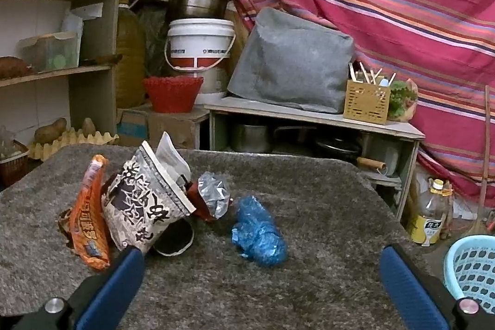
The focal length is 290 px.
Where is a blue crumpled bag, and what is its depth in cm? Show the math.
Position in the image: (259, 233)
Opposite edges: (234, 245), (274, 223)
Span in pixels = √((274 − 234)² + (245 − 223)²) = 46 px
Real span ≈ 5.3 cm
Depth = focal length × real span / span in pixels = 290 × 5.3 / 46 = 33.4 cm
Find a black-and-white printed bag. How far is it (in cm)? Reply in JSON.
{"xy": [143, 206], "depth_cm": 27.3}
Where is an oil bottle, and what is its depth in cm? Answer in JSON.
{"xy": [428, 215], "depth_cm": 107.5}
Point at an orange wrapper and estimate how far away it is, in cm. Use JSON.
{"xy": [90, 215], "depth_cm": 29.5}
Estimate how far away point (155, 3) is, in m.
1.142
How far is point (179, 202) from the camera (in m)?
0.271
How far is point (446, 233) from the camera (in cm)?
117.9
